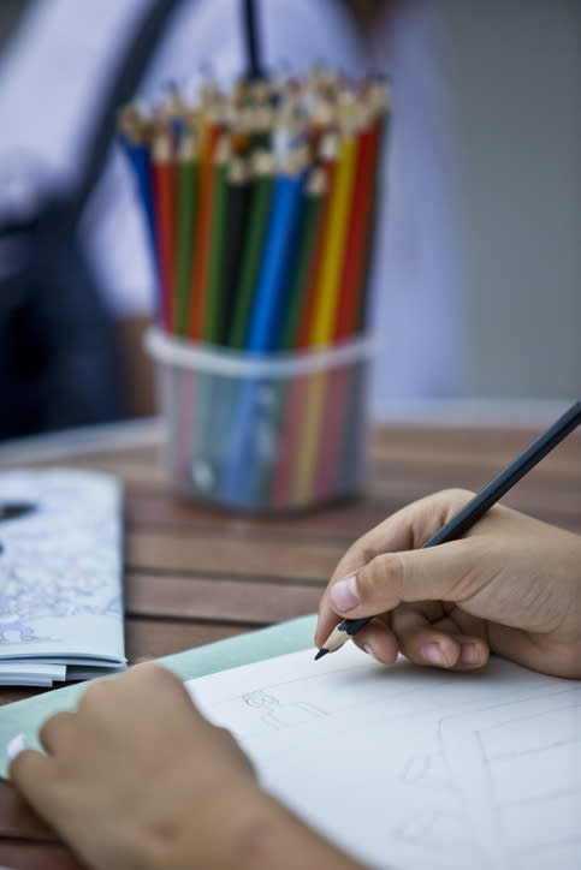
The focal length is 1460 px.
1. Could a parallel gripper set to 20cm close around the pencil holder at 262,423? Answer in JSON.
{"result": true}
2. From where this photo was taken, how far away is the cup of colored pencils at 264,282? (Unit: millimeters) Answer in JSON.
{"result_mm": 655}
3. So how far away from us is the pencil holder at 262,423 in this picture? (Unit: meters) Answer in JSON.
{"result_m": 0.67}
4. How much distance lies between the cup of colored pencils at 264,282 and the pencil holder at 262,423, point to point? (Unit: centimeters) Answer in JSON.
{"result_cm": 6}
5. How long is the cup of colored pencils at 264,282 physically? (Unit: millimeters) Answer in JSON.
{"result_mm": 196}
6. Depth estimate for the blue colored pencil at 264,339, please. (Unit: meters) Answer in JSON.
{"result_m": 0.66}
